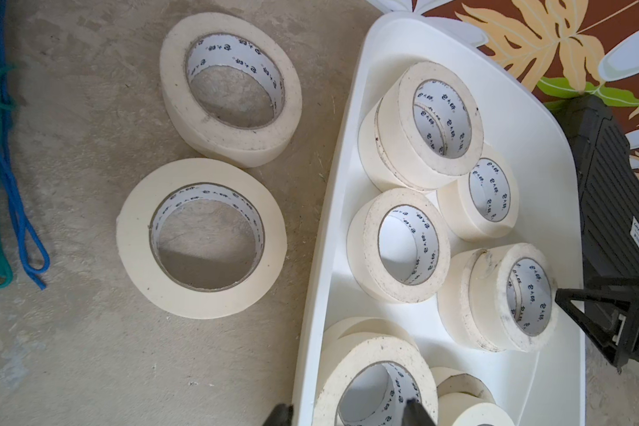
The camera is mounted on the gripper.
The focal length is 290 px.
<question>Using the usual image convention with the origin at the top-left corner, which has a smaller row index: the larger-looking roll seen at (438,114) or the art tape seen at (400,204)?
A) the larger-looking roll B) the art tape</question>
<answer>A</answer>
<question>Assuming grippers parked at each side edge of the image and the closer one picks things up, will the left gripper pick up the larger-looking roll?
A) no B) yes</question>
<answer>A</answer>
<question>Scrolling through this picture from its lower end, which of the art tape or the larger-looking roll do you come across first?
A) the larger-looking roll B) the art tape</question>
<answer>B</answer>
